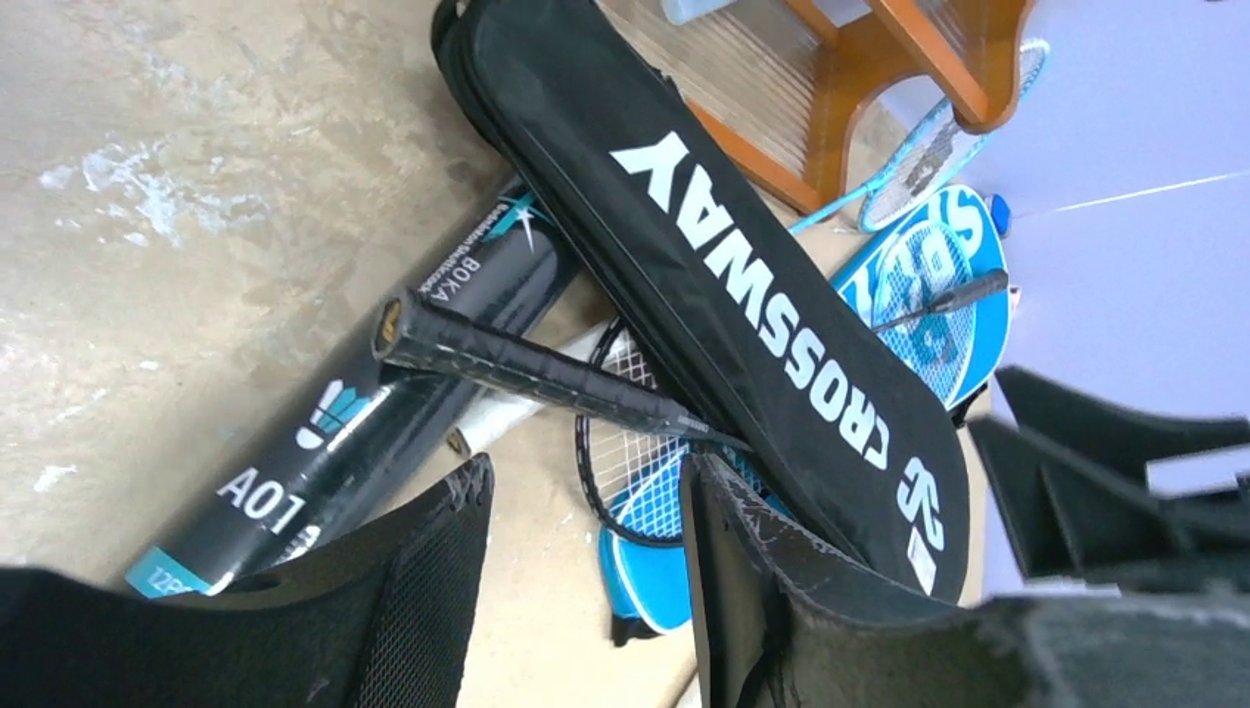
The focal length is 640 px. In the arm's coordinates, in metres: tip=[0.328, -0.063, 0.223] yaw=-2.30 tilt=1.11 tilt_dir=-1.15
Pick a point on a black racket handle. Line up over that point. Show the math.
Black racket handle: at (428, 338)
Where the gripper would land: (382, 455)
Offset right in the picture ≈ 0.004 m
Offset up in the picture ≈ 0.045 m
Picture right, in the arm's axes = (cos(yaw), sin(yaw)) = (cos(-2.30), sin(-2.30)) = (-0.666, -0.746)
Picture up, in the arm's axes = (-sin(yaw), cos(yaw)) = (0.746, -0.666)
Move = offset right × picture right + offset up × picture up = 0.004 × (-0.666, -0.746) + 0.045 × (0.746, -0.666) = (0.031, -0.033) m
New position = tip + move = (0.328, -0.063) + (0.031, -0.033) = (0.359, -0.096) m
Length of the move = √(0.031² + (-0.033)²) = 0.045 m
Lined up before the move (within 0.02 m)? 0.045 ≥ 0.02, so no
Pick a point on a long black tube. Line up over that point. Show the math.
Long black tube: at (357, 428)
Where the gripper would land: (382, 455)
Offset right in the picture ≈ -0.011 m
Offset up in the picture ≈ 0.011 m
Picture right, in the arm's axes = (cos(yaw), sin(yaw)) = (cos(-2.30), sin(-2.30)) = (-0.666, -0.746)
Picture up, in the arm's axes = (-sin(yaw), cos(yaw)) = (0.746, -0.666)
Move = offset right × picture right + offset up × picture up = -0.011 × (-0.666, -0.746) + 0.011 × (0.746, -0.666) = (0.016, 0.001) m
New position = tip + move = (0.328, -0.063) + (0.016, 0.001) = (0.344, -0.062) m
Length of the move = √(0.016² + 0.001²) = 0.016 m
Lined up before the move (within 0.02 m)? 0.016 < 0.02, so yes
